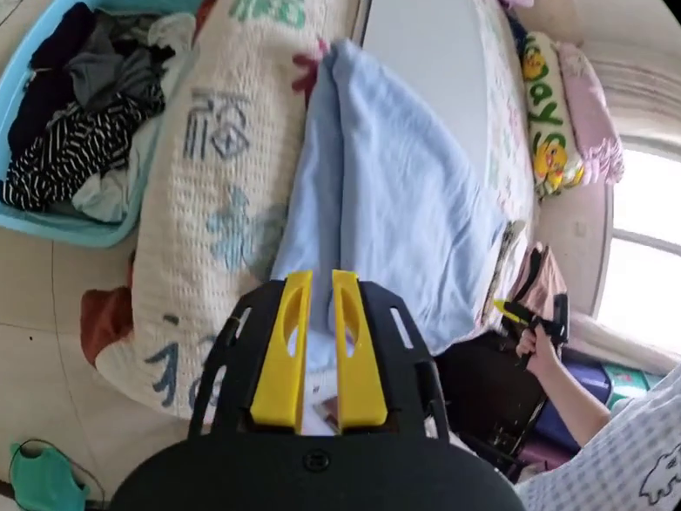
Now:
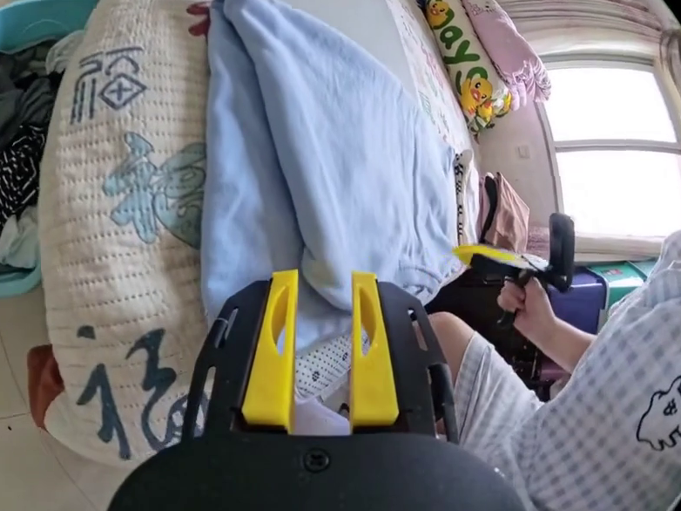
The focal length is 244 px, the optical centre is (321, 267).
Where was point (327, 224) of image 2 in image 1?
hidden
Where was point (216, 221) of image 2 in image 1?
[283, 268]
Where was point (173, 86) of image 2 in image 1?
[272, 148]
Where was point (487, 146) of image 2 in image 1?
[547, 213]
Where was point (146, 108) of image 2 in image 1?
[248, 165]
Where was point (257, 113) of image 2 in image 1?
[334, 190]
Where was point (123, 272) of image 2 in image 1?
[210, 289]
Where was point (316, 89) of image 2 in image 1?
[387, 172]
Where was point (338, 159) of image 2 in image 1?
[386, 238]
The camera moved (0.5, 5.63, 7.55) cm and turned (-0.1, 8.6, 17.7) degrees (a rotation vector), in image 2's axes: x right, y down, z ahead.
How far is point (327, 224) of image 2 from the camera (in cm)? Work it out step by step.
In image 1: hidden, so can't triangulate
Estimated depth ~ 21.9 cm
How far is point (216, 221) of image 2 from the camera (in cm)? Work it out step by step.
In image 1: (283, 268)
Lens distortion: too large to triangulate
Estimated depth ~ 17.2 cm
